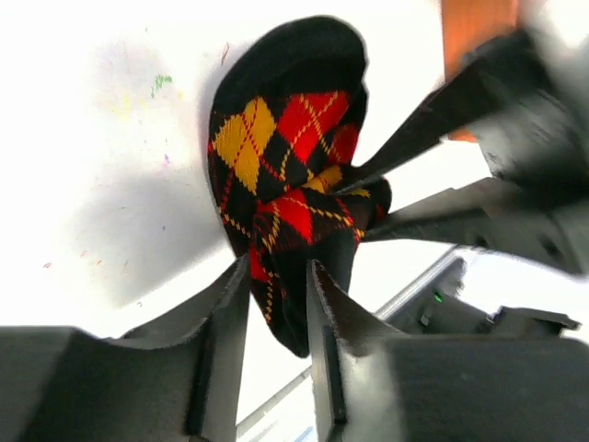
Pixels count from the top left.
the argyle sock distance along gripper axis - 0.067 meters
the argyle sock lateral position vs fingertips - right 0.003 meters
